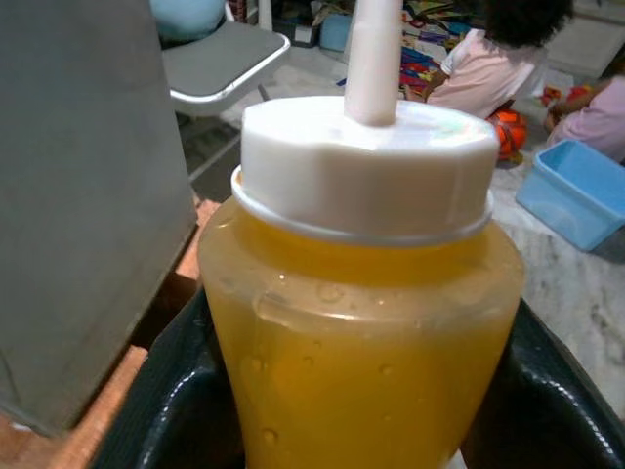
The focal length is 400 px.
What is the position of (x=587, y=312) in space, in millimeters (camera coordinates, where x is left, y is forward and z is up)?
(-724, 1040, -217)

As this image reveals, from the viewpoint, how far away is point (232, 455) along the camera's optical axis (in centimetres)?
6.2

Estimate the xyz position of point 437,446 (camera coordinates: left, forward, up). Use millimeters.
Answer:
(-19, 62, -34)

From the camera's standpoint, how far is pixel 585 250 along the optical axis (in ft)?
3.801

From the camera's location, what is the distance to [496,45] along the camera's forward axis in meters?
1.219

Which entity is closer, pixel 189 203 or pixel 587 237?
pixel 189 203

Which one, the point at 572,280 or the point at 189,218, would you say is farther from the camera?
the point at 572,280

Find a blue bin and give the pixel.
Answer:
(577, 191)

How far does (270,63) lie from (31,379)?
77.1 centimetres

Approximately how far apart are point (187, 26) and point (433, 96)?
2.841 ft

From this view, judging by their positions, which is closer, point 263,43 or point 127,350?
point 127,350

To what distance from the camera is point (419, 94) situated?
1.610 meters

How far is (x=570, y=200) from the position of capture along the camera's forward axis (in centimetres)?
113.5

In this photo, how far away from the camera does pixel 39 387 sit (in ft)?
1.640

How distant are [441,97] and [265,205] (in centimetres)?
146.2

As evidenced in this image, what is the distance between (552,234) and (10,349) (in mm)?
1328

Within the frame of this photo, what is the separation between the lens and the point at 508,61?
1.209 meters

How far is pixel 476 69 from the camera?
125.8 centimetres
